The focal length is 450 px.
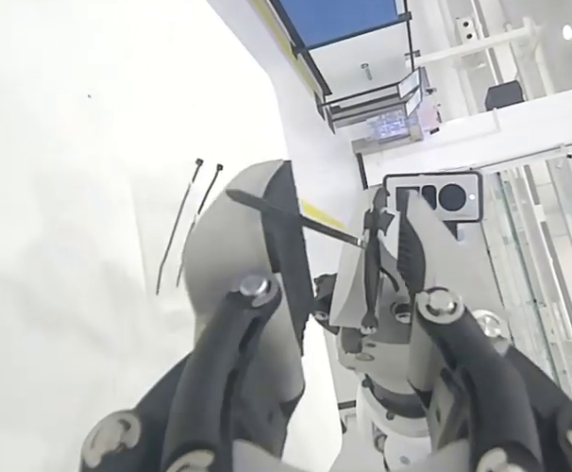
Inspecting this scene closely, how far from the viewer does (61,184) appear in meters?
0.263

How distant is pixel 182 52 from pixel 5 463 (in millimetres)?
352

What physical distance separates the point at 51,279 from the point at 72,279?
0.013 metres

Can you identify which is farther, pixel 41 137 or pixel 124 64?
pixel 124 64

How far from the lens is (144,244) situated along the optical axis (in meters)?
0.319

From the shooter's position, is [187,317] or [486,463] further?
[187,317]

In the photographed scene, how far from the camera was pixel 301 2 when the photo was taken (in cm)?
258.3

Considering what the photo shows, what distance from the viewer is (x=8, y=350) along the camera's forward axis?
0.713 feet

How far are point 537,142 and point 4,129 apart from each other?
315.4 centimetres

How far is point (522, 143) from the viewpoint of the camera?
2746 millimetres

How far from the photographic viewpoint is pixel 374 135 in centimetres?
403.5

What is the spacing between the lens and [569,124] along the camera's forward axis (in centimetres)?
257.4

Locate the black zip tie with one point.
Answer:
[302, 220]

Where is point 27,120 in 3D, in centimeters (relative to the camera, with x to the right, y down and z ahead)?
(-13.8, -6.4, 24.9)

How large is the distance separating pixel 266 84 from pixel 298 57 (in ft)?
8.881

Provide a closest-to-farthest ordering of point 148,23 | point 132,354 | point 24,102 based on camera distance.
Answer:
point 24,102
point 132,354
point 148,23

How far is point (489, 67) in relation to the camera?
14.798 feet

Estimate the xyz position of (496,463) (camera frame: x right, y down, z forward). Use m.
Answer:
(0.032, 0.034, 0.063)
